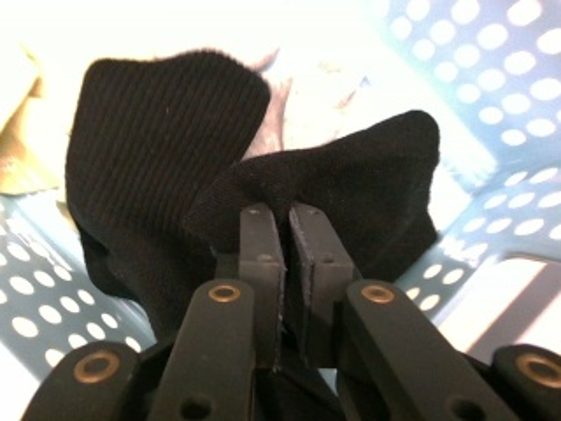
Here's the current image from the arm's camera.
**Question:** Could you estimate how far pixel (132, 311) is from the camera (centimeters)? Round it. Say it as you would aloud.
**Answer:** Eighteen centimetres.

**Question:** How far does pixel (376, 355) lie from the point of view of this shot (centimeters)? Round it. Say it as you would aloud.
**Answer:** Six centimetres.

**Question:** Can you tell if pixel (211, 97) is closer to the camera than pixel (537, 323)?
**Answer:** No.

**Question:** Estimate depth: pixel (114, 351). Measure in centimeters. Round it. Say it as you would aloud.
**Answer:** Six centimetres.

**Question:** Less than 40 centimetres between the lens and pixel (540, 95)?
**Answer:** Yes.

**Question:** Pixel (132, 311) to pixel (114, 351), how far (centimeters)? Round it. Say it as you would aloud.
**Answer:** Fourteen centimetres.

